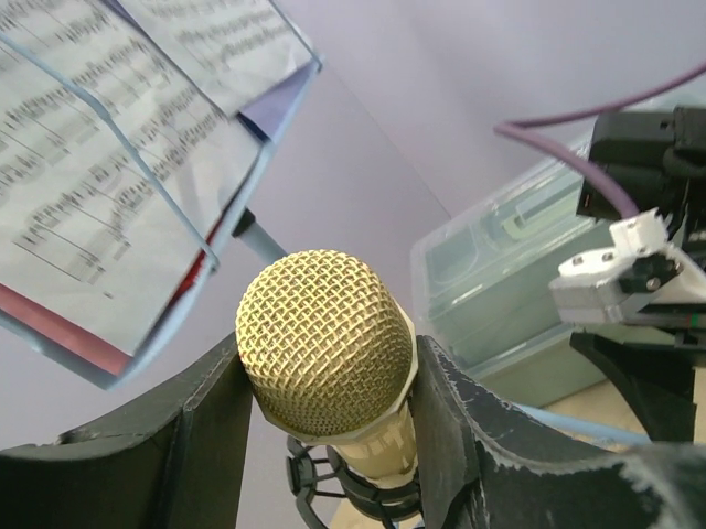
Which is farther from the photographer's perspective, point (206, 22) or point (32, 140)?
point (206, 22)

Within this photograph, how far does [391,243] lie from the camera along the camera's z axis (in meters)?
0.86

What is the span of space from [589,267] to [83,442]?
0.765 feet

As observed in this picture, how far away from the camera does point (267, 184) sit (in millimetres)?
732

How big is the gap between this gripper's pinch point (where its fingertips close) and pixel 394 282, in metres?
0.71

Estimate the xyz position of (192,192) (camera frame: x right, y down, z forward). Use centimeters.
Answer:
(-8.9, -4.0, 26.7)

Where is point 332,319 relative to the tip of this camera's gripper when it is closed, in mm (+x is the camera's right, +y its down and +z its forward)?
(0, -12, -33)

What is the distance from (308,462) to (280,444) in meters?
0.50

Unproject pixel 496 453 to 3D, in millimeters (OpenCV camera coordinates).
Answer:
(19, 25, 61)

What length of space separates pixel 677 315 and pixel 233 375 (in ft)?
0.78

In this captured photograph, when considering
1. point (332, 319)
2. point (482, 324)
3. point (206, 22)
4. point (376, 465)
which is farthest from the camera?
point (482, 324)

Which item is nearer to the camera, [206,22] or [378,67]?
[206,22]

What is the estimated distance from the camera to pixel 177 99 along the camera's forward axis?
0.984 feet

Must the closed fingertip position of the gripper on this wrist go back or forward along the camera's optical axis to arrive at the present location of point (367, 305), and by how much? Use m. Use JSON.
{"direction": "back", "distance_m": 0.030}

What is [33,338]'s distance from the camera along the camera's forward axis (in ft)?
0.62

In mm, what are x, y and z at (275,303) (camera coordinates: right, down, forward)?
(-19, 10, 120)

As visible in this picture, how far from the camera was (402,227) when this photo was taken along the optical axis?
88.1 cm

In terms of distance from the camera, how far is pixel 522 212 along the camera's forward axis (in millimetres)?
557

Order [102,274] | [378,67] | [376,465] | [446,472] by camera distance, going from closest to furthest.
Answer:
[446,472] → [376,465] → [102,274] → [378,67]

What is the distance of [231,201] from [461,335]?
0.35 m

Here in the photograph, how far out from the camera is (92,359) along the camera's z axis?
0.20m

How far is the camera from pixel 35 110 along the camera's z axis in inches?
8.94

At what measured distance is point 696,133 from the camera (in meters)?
0.26

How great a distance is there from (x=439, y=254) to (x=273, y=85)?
12.77 inches

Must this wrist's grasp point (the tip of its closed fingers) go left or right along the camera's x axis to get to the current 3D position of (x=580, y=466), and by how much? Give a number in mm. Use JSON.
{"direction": "right", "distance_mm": 25}

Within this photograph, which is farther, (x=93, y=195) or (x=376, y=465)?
(x=93, y=195)

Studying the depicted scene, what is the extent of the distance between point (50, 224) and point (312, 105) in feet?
2.14
